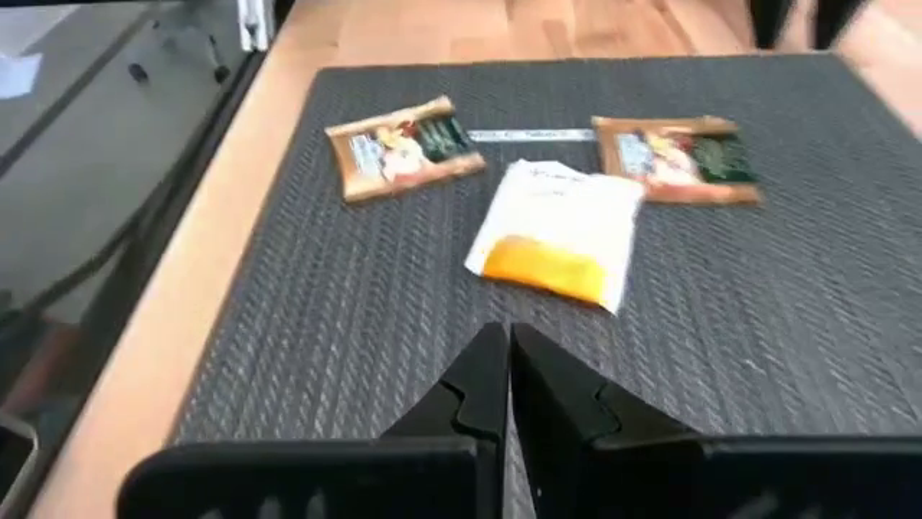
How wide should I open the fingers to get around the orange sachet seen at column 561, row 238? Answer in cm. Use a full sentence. The estimated width of the orange sachet seen at column 561, row 238 is 6.9 centimeters.
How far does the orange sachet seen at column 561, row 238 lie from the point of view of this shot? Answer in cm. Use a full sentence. The distance from the camera to the orange sachet seen at column 561, row 238 is 21.5 centimeters.
